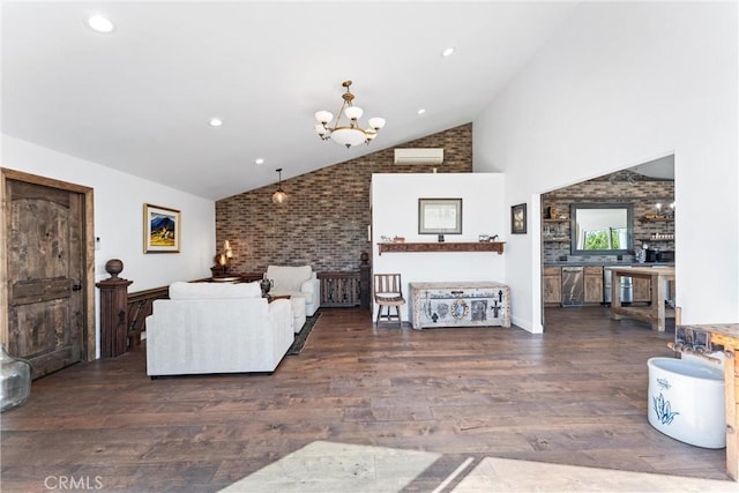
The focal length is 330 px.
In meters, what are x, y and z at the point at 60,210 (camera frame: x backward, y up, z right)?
(-3.47, 0.37, -3.21)

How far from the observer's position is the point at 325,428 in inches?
90.0

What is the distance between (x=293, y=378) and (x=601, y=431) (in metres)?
2.45

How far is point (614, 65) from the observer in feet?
10.4

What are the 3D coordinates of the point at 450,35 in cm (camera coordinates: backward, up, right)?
(-359, 227, 88)

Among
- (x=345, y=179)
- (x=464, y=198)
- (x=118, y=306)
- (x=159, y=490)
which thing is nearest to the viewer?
(x=159, y=490)

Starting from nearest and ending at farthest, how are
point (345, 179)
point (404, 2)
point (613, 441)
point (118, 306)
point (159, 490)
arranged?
point (159, 490), point (613, 441), point (404, 2), point (118, 306), point (345, 179)

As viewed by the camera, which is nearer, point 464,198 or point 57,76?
point 57,76

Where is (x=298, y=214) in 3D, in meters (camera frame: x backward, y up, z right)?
(-7.33, 0.71, -1.56)

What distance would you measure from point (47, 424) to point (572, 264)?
7971 mm

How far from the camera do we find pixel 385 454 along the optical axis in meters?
2.01

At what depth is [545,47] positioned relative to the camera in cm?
432

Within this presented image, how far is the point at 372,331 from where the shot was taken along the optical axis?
4.92m

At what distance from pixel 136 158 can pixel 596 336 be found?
6332 mm

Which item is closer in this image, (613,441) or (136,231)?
(613,441)

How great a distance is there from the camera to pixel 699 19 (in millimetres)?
2303

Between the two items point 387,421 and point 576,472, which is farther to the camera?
point 387,421

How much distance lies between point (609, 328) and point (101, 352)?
674 cm

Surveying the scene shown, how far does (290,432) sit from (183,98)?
311 centimetres

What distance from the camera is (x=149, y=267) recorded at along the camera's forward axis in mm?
4797

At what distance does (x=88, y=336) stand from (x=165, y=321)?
1340 millimetres

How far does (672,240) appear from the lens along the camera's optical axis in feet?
23.4

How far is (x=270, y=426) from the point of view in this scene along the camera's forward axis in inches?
91.6
